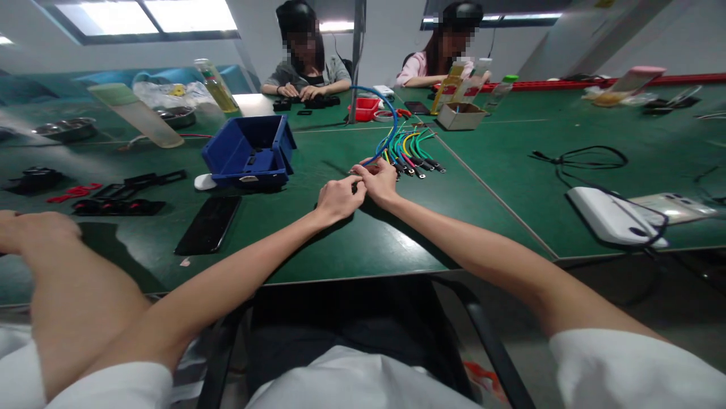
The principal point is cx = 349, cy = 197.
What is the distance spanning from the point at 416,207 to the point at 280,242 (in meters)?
0.226

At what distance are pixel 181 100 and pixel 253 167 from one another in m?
0.698

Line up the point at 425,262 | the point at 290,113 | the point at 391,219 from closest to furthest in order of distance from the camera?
1. the point at 425,262
2. the point at 391,219
3. the point at 290,113

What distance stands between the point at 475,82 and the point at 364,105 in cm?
39.5

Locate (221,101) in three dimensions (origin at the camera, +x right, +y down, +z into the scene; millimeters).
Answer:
(-562, -559, 776)

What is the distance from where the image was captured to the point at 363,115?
664mm

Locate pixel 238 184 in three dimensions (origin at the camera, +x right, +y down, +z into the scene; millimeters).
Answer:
(-269, -42, 429)

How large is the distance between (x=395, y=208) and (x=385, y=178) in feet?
0.259

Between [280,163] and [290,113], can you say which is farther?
[290,113]

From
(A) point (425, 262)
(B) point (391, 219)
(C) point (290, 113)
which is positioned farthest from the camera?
(C) point (290, 113)

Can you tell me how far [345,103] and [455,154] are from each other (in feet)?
1.999

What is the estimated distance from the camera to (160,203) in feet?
1.326

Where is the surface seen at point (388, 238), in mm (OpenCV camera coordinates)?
(70, 97, 311)

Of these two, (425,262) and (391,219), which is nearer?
(425,262)

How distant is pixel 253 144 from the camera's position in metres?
0.525

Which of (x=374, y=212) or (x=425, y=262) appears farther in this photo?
(x=374, y=212)

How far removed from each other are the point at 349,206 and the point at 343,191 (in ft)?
0.122

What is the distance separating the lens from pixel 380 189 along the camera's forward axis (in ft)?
1.068

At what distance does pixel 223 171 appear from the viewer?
0.395 m

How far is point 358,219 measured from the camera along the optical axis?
0.340 metres

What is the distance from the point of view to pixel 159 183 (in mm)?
453

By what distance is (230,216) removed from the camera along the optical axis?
1.170 ft

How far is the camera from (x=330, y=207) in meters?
0.300
